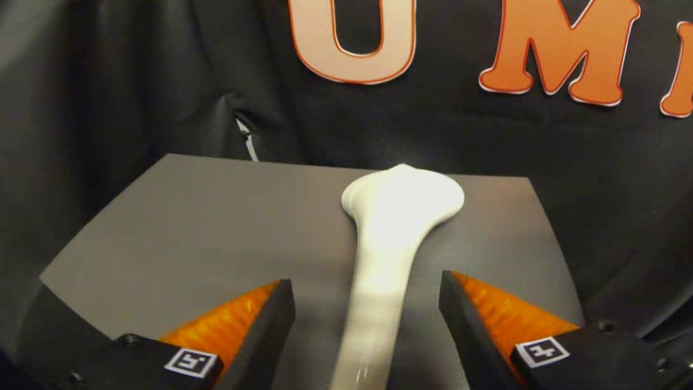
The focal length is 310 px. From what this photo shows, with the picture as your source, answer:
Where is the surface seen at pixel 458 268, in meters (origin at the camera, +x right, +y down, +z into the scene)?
(0.094, 0.074, 0.246)

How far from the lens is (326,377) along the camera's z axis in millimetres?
177

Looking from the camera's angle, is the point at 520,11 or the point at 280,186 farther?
the point at 520,11

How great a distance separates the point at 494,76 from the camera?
56.7 centimetres

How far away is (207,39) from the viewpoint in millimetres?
702

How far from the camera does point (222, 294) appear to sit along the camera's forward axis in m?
0.23

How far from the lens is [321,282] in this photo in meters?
0.24

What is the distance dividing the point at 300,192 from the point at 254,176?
0.236 feet

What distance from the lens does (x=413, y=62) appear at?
0.61 m

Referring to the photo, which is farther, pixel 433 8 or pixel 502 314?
pixel 433 8

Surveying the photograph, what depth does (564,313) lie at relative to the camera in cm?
19.2

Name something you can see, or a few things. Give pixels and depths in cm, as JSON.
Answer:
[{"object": "grey table", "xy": [177, 226], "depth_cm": 29.9}, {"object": "white garment steamer", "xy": [381, 263], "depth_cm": 21.1}, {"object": "small square marker", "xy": [193, 362], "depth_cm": 7.1}]

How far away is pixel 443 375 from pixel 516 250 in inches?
5.92

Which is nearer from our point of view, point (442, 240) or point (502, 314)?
point (502, 314)

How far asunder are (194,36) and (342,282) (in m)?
0.82

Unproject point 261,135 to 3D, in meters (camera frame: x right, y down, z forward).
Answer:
(-0.276, -0.215, 0.958)

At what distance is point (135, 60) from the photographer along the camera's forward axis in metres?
0.52

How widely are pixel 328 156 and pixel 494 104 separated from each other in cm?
48.7
